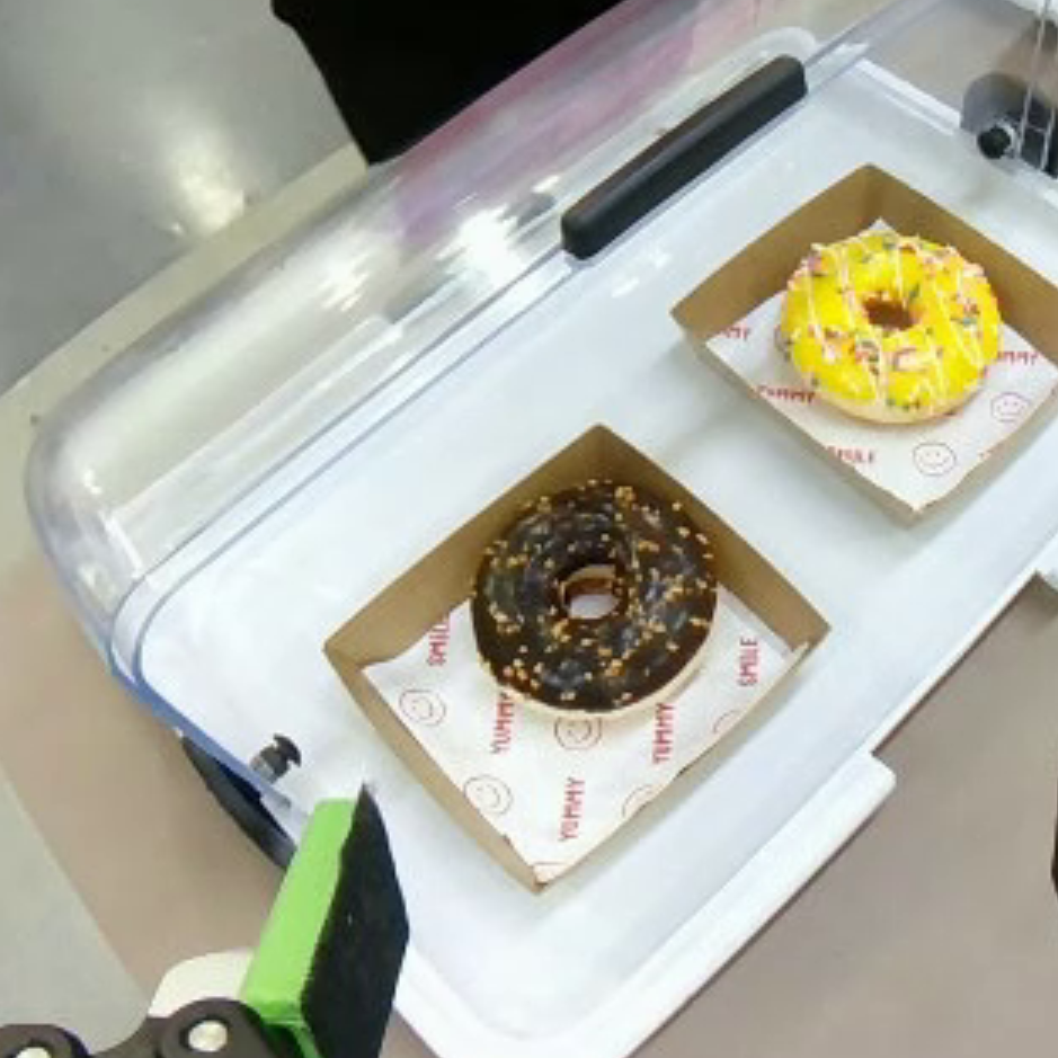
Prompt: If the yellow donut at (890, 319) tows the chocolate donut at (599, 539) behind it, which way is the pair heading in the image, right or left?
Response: Right.

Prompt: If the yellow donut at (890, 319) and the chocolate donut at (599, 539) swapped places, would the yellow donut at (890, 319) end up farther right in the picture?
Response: No.

